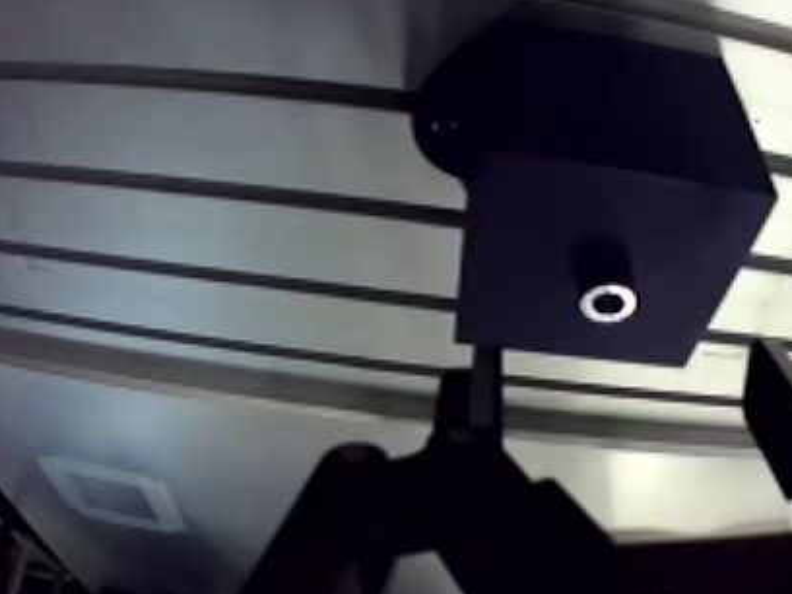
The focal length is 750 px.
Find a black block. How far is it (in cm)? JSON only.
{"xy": [585, 125], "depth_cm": 18.6}
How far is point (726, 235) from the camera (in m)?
0.189
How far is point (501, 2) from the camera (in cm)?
21.5
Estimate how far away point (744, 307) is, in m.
0.316
